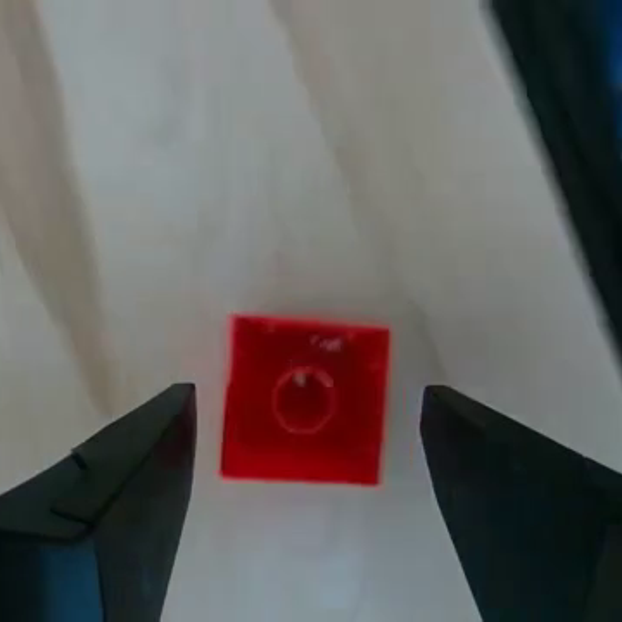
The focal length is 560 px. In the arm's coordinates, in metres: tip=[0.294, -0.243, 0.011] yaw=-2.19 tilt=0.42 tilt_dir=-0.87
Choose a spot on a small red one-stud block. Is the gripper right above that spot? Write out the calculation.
Small red one-stud block: at (304, 398)
Going straight down, the gripper lands at: (316, 412)
Offset right in the picture ≈ -0.003 m
Offset up in the picture ≈ 0.002 m
Picture right, in the arm's axes = (cos(yaw), sin(yaw)) = (cos(-2.19), sin(-2.19)) = (-0.580, -0.814)
Picture up, in the arm's axes = (-sin(yaw), cos(yaw)) = (0.814, -0.580)
Move = offset right × picture right + offset up × picture up = -0.003 × (-0.580, -0.814) + 0.002 × (0.814, -0.580) = (0.003, 0.001) m
Goal = tip + move = (0.294, -0.243) + (0.003, 0.001) = (0.297, -0.242) m
Length of the move = √(0.003² + 0.001²) = 0.003 m
Lined up (within 0.02 m)? 0.003 < 0.02, so yes
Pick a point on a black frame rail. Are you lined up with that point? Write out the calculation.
Black frame rail: at (593, 206)
Going straight down, the gripper lands at: (316, 412)
Offset right in the picture ≈ 0.077 m
Offset up in the picture ≈ 0.049 m
Picture right, in the arm's axes = (cos(yaw), sin(yaw)) = (cos(-2.19), sin(-2.19)) = (-0.580, -0.814)
Picture up, in the arm's axes = (-sin(yaw), cos(yaw)) = (0.814, -0.580)
Move = offset right × picture right + offset up × picture up = 0.077 × (-0.580, -0.814) + 0.049 × (0.814, -0.580) = (-0.005, -0.091) m
Goal = tip + move = (0.294, -0.243) + (-0.005, -0.091) = (0.289, -0.334) m
Length of the move = √((-0.005)² + (-0.091)²) = 0.091 m
Lined up (within 0.02 m)? 0.091 ≥ 0.02, so no
